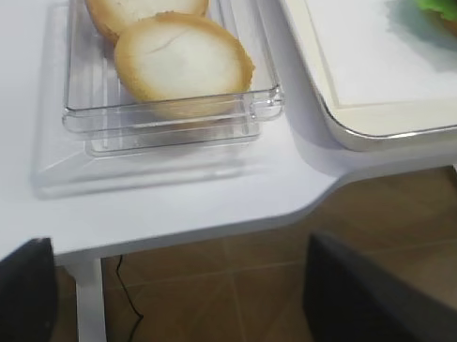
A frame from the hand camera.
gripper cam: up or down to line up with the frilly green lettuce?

up

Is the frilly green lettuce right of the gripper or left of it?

right

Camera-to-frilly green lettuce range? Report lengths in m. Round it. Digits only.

0.35

